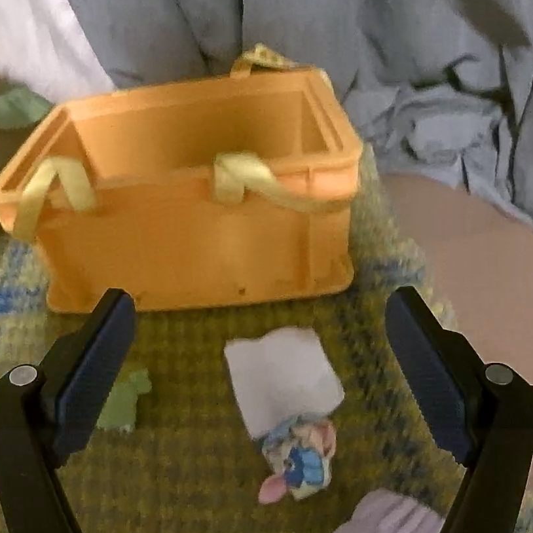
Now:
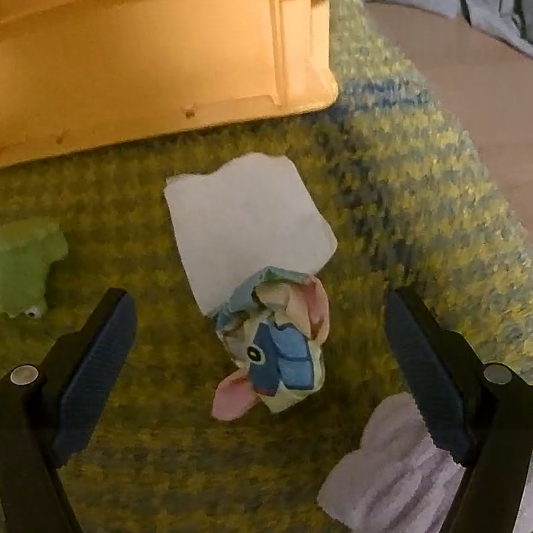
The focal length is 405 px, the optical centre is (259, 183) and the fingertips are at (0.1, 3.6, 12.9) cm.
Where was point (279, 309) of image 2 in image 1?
[304, 438]
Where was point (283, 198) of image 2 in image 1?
[308, 361]
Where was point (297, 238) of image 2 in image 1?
[317, 389]
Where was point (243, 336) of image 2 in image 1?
[280, 453]
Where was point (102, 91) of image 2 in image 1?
[176, 270]
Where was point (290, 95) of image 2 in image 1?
[317, 280]
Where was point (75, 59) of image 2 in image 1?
[158, 248]
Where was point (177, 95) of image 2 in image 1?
[233, 278]
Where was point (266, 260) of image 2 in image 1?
[296, 405]
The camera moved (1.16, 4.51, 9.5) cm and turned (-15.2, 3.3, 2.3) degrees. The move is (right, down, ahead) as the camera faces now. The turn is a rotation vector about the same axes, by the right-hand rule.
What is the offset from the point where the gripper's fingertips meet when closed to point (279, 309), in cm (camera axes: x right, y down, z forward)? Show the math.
In image 1: (304, 438)
Lens distortion: too large to triangulate
Depth ≈ 14.6 cm
Right of the camera ≈ 0.7 cm
Down from the camera ≈ 4.7 cm
Offset = (right, down, depth) - fingertips = (0.7, 4.7, 14.6) - (0.1, 3.6, 12.9) = (0.6, 1.1, 1.7) cm
Would closing now pinch that exact spot? maybe
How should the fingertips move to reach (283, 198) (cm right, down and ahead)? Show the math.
In image 1: (308, 361)
Lens distortion: too large to triangulate
Depth ≈ 20.2 cm
Right of the camera = (x - centre x) * depth / focal length = (283 - 259) * 20.2 / 405 = 1.2 cm
Down from the camera = (y - centre y) * depth / focal length = (198 - 183) * 20.2 / 405 = 0.7 cm
Offset = (right, down, depth) - fingertips = (1.2, 0.7, 20.2) - (0.1, 3.6, 12.9) = (1.1, -2.9, 7.3) cm
Would closing now pinch that exact spot? no
